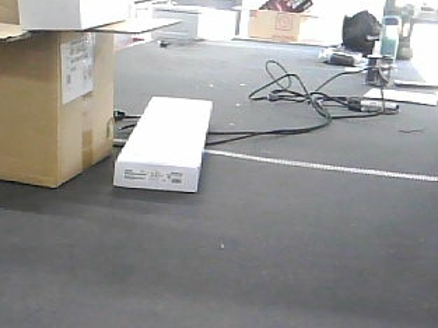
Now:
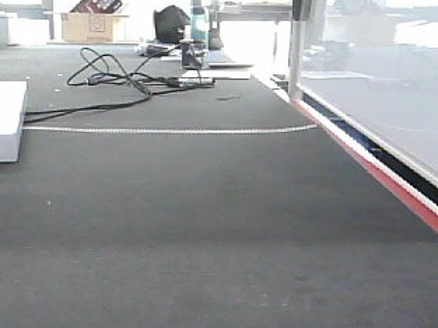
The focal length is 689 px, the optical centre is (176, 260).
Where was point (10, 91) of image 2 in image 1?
[196, 115]
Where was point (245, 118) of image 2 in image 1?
[426, 160]
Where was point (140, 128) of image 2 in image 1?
[316, 162]
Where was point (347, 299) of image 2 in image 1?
out of view
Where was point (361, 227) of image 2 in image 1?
out of view
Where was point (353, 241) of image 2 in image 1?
out of view
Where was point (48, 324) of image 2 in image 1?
out of view
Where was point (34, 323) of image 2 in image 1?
out of view
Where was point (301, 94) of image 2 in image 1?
out of view
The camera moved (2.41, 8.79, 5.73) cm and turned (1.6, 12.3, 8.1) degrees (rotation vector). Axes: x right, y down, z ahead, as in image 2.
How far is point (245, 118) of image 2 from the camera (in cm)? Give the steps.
In image 1: (426, 160)
Lens distortion: small
With the camera's turn undone = (426, 160) rotated by (-1.6, -12.3, -8.1) degrees = (254, 162)
Disparity in y = 162 - 118 = 44 px
Pixels from centre = 162 - 260 = -98 px
Depth = (focal length * move down - pixels from centre * move ahead) / disparity = (689 * 8.79 - (-98) * 5.73) / 44 = (6056.31 - (-561.54)) / 44 = 6617.85 / 44 = 150.4 cm
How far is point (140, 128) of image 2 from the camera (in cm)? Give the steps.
In image 1: (316, 162)
Lens distortion: small
With the camera's turn undone = (316, 162) rotated by (-1.6, -12.3, -8.1) degrees = (153, 175)
Disparity in y = 175 - 128 = 47 px
Pixels from centre = 175 - 260 = -85 px
Depth = (focal length * move down - pixels from centre * move ahead) / disparity = (689 * 8.79 - (-85) * 5.73) / 47 = (6056.31 - (-487.05)) / 47 = 6543.36 / 47 = 139.2 cm
